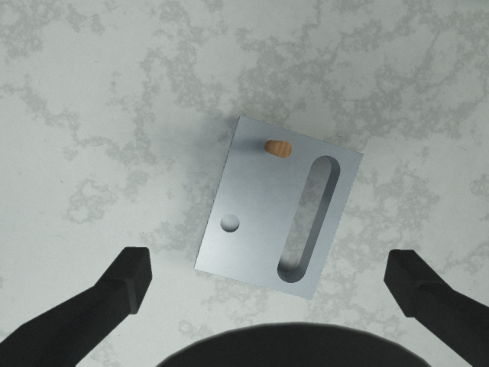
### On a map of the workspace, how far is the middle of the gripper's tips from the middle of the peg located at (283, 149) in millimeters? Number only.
50

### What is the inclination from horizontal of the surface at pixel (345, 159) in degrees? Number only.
0

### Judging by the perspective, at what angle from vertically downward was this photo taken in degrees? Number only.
9

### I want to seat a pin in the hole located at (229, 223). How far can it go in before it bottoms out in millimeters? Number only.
6

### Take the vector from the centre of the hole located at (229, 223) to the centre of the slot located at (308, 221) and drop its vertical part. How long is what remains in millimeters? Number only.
53

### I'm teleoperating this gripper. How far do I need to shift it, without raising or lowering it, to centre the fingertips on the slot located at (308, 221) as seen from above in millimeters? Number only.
38

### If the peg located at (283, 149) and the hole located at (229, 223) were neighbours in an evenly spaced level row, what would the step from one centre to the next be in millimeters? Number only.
58

